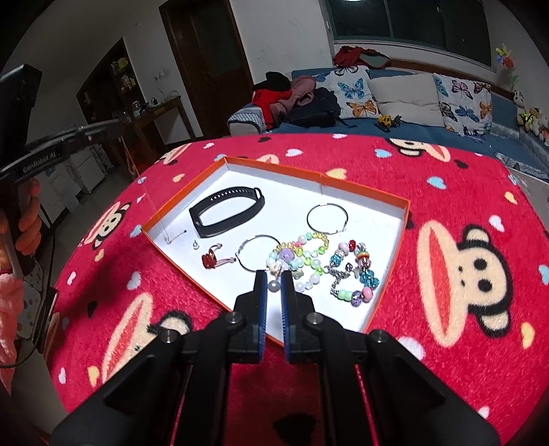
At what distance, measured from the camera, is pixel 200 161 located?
45.6cm

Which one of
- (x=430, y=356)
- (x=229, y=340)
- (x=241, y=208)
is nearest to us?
(x=229, y=340)

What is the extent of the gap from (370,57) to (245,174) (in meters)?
1.78

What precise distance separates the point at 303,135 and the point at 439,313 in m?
0.42

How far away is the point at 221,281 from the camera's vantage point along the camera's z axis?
8.46 inches

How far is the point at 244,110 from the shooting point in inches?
49.33

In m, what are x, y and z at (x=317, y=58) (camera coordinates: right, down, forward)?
(0.372, -1.465, 1.414)

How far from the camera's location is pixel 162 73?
1.84 meters

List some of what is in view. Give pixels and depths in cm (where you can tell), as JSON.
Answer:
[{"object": "red monkey-print blanket", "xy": [463, 274]}, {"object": "darker bead bracelet", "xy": [353, 274]}, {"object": "pastel bead bracelet", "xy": [298, 257]}, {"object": "small stud", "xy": [195, 245], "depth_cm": 25.5}, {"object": "red charm", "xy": [209, 258], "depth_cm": 22.6}, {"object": "orange-rimmed white tray", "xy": [402, 218]}]

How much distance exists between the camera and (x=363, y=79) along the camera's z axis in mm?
1224

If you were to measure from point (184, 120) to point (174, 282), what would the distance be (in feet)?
8.93

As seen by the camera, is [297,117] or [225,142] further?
[297,117]

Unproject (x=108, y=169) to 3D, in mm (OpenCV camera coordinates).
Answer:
(-3596, -1173, 3333)

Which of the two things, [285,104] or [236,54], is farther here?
[236,54]

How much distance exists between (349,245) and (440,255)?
0.11 meters

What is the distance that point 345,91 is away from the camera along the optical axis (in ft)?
4.28

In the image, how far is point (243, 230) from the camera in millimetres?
259

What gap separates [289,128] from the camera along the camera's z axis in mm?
1293
